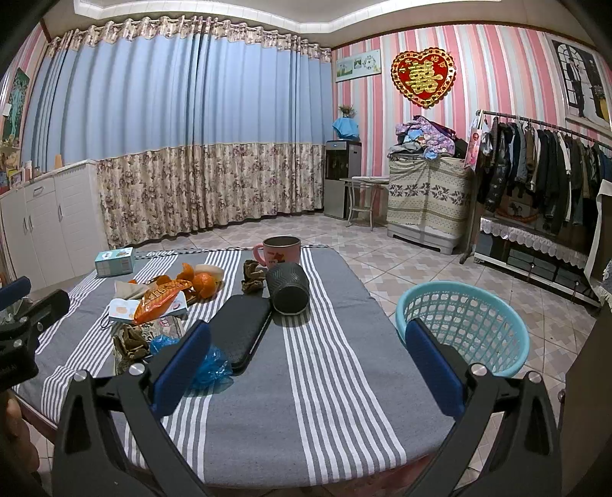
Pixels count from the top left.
the spot at (x=396, y=208) depth estimate (metres) = 2.2
viewer distance to the spot at (x=418, y=119) (metres) = 1.8
the spot at (x=152, y=108) depth (metres) = 1.6
